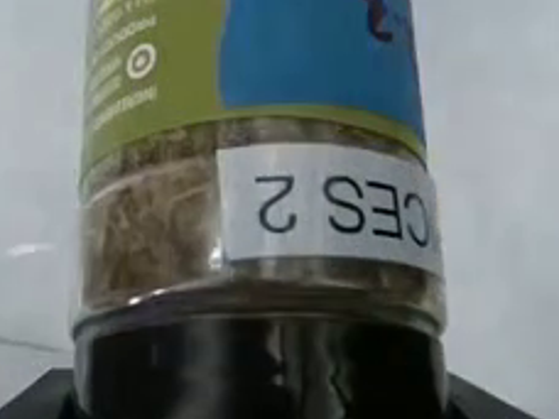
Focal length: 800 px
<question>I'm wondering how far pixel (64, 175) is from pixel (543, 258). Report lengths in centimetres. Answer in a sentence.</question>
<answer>It's about 15.3 cm.</answer>
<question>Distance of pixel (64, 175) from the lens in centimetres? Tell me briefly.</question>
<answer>24.3 cm from the camera.</answer>
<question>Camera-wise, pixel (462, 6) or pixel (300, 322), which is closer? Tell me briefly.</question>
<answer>Going with pixel (300, 322).</answer>
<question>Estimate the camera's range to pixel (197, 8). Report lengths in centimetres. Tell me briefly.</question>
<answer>Estimated at 8.8 cm.</answer>
